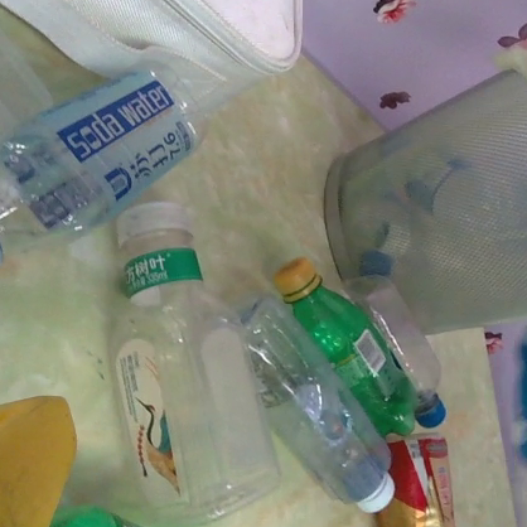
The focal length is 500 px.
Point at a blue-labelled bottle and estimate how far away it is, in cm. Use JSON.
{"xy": [78, 162], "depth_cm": 21.8}
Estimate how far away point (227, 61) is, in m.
0.297
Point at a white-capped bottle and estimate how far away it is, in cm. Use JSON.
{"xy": [202, 459], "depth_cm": 22.1}
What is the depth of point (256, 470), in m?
0.238
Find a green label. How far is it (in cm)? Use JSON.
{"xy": [154, 269], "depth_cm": 26.0}
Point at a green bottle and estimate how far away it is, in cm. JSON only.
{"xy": [342, 329], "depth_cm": 35.3}
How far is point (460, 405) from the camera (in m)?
0.605
